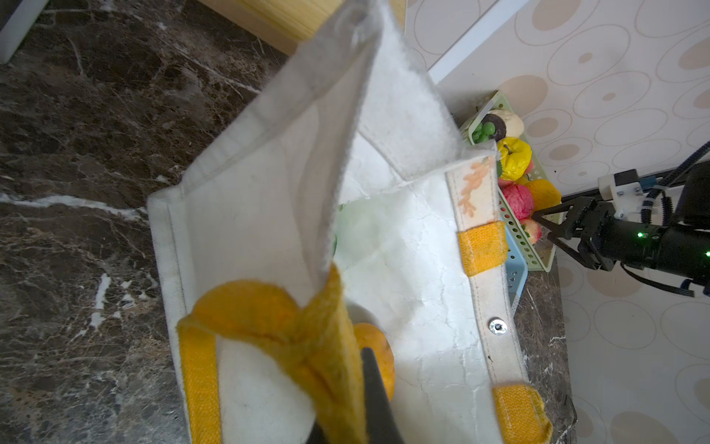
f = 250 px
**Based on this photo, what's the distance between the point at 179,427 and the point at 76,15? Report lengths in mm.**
366 millimetres

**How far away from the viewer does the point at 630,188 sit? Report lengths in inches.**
15.3 inches

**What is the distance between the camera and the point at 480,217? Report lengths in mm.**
191 millimetres

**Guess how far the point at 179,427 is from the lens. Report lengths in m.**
0.212 metres

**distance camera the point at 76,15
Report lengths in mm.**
233 millimetres

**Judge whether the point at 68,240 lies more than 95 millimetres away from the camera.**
yes

